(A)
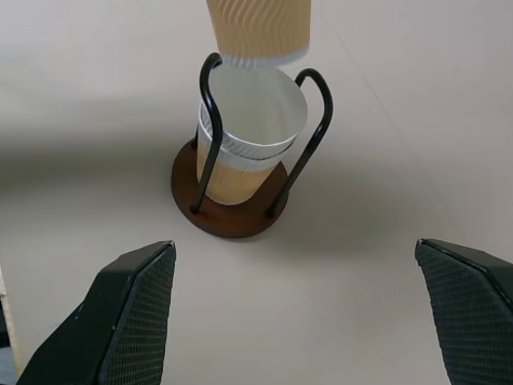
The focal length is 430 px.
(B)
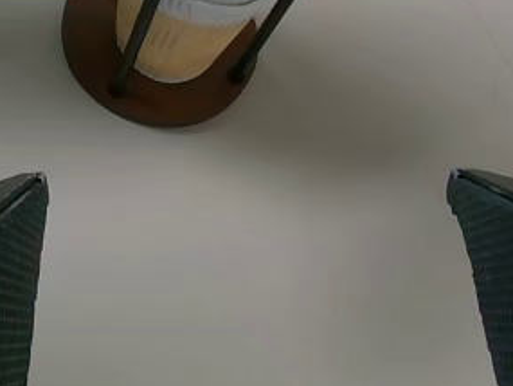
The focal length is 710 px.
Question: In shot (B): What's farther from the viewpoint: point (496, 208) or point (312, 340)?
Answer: Point (312, 340) is further.

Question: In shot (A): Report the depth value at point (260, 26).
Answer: About 232 millimeters from the camera.

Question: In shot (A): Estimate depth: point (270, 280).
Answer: It's 345 millimeters away.

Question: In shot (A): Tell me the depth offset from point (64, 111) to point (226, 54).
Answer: About -125 millimeters.

